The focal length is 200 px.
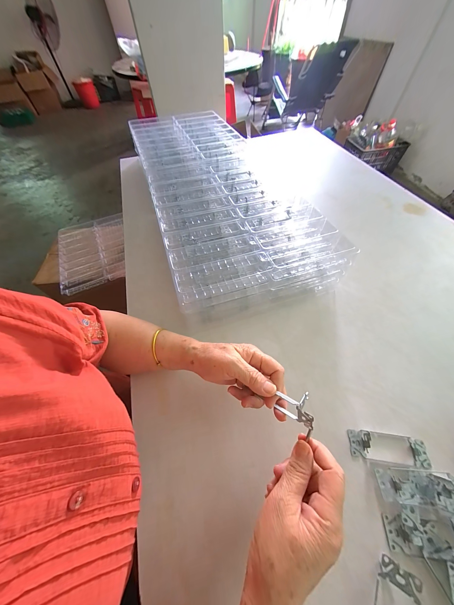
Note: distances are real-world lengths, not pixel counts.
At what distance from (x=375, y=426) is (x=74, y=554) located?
0.381 metres

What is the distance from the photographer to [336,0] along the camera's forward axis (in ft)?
5.209

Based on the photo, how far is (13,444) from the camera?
0.161 metres

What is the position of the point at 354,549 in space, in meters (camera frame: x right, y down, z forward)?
(0.157, 0.302, 0.247)

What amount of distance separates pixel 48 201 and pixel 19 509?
2606mm

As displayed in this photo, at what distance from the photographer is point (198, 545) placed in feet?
0.836

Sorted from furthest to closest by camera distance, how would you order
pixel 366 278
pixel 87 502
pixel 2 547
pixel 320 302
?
pixel 366 278
pixel 320 302
pixel 87 502
pixel 2 547

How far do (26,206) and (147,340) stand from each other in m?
2.580

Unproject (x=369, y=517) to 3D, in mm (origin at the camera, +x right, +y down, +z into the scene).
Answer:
(183, 277, 260)

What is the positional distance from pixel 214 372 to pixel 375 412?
0.883ft

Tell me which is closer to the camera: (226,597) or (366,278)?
(226,597)

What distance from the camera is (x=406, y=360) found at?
361mm

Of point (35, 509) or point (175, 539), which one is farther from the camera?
point (175, 539)

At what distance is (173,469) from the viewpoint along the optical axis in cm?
29.3

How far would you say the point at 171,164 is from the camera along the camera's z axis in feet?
1.829

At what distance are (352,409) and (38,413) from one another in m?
0.402

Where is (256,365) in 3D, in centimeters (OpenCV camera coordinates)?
(4.0, 8.6, 27.6)

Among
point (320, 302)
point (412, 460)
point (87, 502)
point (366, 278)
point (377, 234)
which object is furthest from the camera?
point (377, 234)

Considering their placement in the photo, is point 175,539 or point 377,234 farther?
point 377,234

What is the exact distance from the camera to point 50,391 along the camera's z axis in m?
0.188

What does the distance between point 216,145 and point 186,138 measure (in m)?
0.115

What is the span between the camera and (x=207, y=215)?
1.538 feet

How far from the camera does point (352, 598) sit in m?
0.227
